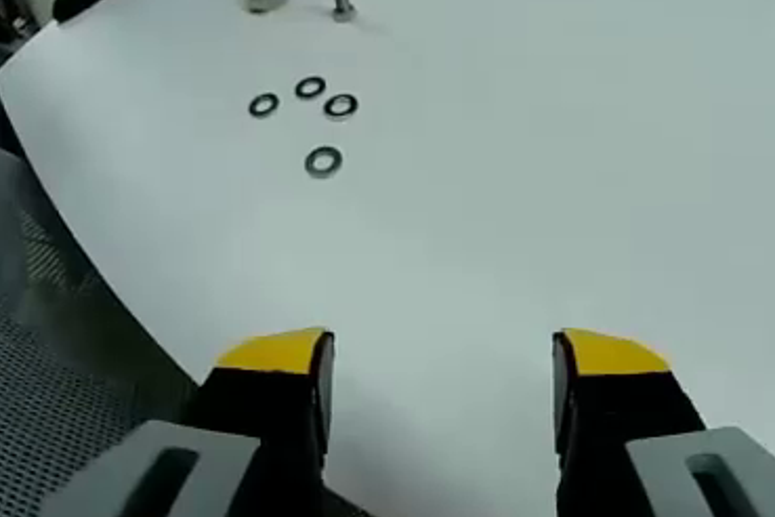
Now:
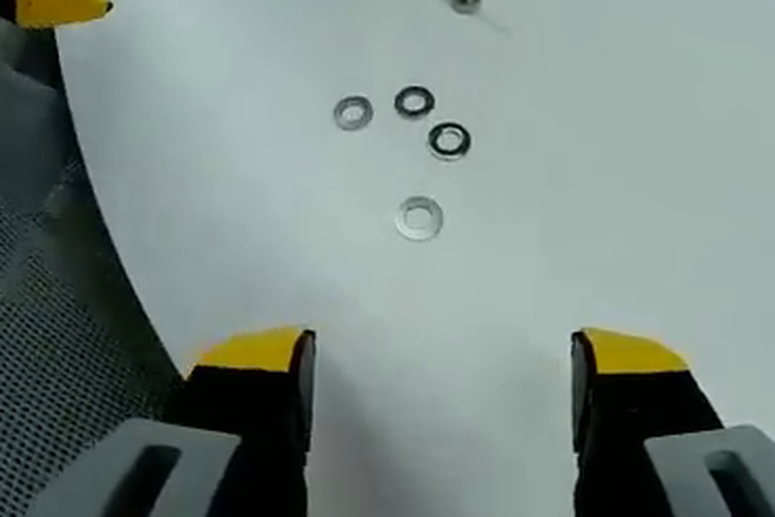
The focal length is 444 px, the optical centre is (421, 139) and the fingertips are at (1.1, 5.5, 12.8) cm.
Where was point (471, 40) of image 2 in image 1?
[352, 39]
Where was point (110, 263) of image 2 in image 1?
[94, 285]
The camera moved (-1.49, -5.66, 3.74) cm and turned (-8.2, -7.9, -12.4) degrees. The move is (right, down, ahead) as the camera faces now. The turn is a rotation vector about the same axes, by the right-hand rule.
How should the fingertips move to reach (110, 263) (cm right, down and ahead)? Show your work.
Same point in image 1: (94, 285)
Lens distortion: too large to triangulate
Depth ≈ 17.4 cm
Right of the camera ≈ -15.5 cm
Down from the camera ≈ 6.2 cm
From the fingertips = (right, down, depth) − fingertips = (-15.5, 6.2, 17.4) − (1.1, 5.5, 12.8) = (-16.6, 0.7, 4.6) cm
Between the fingers? no
